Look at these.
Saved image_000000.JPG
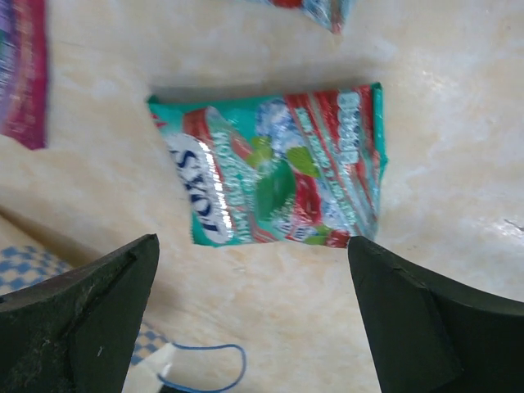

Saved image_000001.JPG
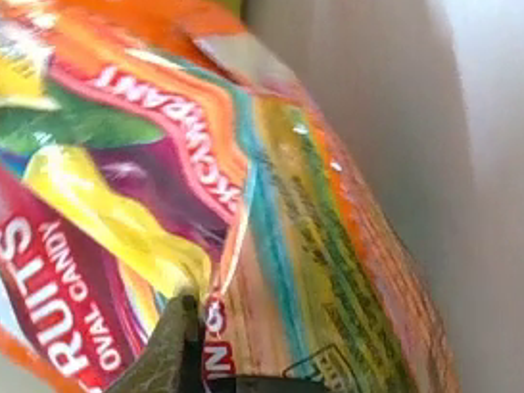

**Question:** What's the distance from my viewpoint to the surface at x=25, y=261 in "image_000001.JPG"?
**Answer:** ~150 millimetres

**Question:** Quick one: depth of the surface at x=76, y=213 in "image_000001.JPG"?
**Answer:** ~137 millimetres

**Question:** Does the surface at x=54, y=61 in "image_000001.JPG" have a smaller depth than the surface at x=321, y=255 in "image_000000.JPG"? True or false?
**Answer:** true

